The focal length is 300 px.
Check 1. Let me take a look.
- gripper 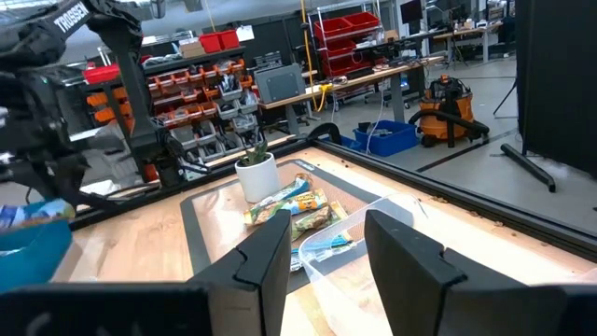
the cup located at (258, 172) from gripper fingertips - 44.4 centimetres
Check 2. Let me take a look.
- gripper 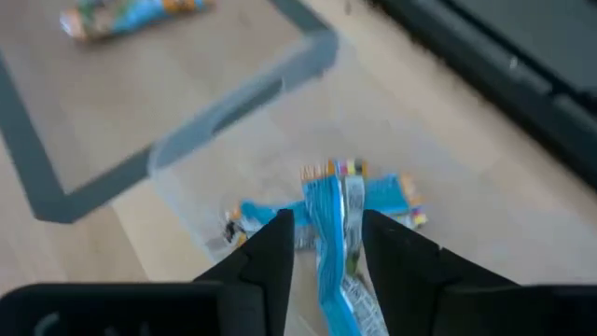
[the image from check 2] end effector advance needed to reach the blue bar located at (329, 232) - 6.1 centimetres
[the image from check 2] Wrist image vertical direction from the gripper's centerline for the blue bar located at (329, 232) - down
